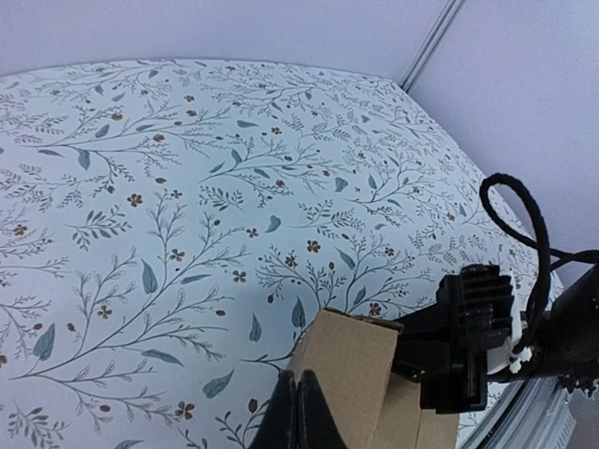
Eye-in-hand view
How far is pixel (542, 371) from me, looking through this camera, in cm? Its depth is about 17.2 cm.
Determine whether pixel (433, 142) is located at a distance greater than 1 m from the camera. no
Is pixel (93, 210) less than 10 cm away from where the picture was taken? no
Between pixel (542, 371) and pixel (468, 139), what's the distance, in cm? Best guess: 70.0 cm.
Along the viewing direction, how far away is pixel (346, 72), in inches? Roughly 28.5 in from the viewpoint.
